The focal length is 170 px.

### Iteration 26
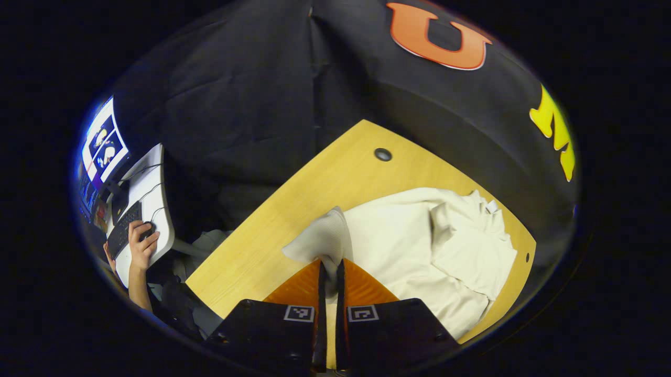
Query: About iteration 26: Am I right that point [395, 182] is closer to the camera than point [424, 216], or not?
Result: No
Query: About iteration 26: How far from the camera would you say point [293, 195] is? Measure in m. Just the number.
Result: 0.347

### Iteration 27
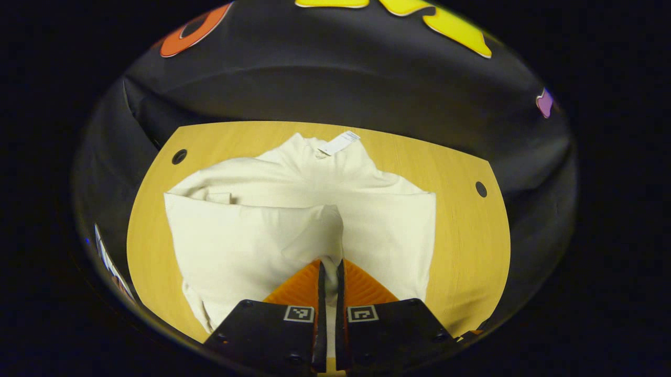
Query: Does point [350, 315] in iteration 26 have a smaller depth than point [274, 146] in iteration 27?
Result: Yes
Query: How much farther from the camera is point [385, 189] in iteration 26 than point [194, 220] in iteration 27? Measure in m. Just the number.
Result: 0.169
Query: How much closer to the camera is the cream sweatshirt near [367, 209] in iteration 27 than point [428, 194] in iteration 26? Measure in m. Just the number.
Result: 0.048
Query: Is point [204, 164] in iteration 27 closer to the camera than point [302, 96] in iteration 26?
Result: Yes
